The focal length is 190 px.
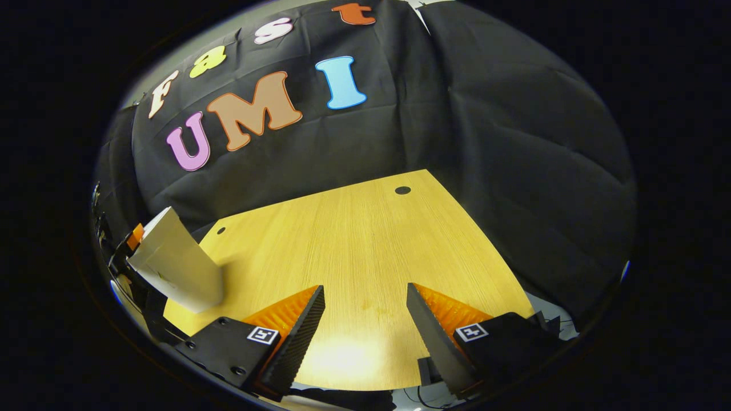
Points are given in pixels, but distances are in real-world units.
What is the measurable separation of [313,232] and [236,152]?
572 mm

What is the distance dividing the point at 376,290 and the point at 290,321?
10.27 inches

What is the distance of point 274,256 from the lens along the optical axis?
49.1 centimetres

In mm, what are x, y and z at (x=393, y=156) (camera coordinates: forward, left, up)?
(817, -153, 353)

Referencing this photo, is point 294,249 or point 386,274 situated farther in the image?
point 294,249

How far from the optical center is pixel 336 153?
767 mm

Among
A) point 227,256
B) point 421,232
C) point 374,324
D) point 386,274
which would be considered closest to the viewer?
point 374,324

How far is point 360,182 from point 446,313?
75.8cm

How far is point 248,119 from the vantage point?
0.567m

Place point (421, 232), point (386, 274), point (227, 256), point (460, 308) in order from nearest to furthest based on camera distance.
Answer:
point (460, 308)
point (386, 274)
point (421, 232)
point (227, 256)

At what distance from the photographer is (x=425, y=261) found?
362mm

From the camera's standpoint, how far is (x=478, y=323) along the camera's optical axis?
0.233 feet

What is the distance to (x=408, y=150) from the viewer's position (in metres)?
0.811

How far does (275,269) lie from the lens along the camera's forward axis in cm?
44.4

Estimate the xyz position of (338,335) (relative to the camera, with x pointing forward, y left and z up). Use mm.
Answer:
(264, 37, -215)

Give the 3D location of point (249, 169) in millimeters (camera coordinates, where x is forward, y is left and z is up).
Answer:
(712, 506, 280)

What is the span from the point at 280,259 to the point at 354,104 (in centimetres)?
72.8

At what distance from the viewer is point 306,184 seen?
82.8 centimetres

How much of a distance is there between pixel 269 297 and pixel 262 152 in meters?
0.669

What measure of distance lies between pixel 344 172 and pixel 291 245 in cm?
47.3

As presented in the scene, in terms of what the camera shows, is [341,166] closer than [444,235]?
No

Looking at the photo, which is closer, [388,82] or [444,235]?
[444,235]

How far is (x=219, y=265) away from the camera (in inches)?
19.85
